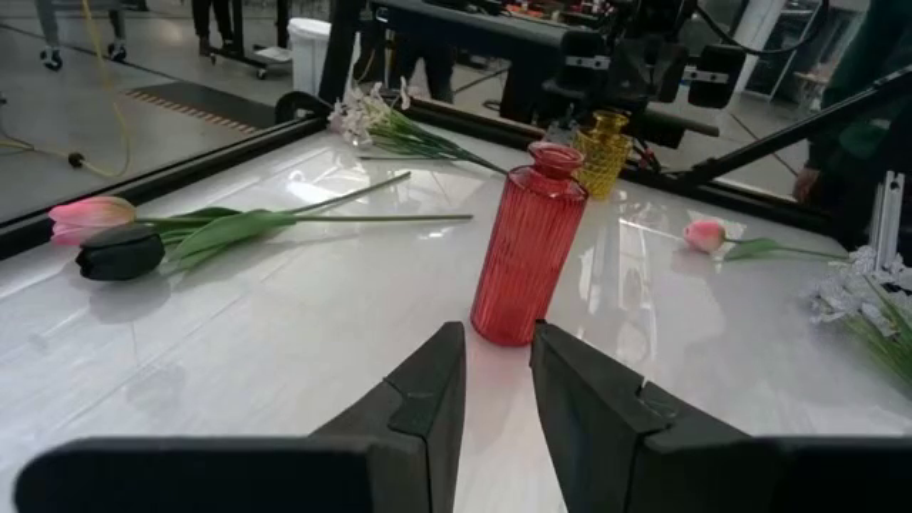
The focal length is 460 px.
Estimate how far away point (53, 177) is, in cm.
203.8
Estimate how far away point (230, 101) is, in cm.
330.3
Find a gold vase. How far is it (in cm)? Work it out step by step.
Pixel: (606, 150)
Edge pixels: (575, 140), (624, 163)
Size in the image = √((624 - 575)² + (163 - 140)²) = 54 px
Real size ≈ 6.8 cm
Depth = focal length × real size / size in the image = 460 × 6.8 / 54 = 57.9 cm
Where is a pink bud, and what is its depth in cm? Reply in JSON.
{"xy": [93, 215], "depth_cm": 29.7}
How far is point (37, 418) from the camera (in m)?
0.220
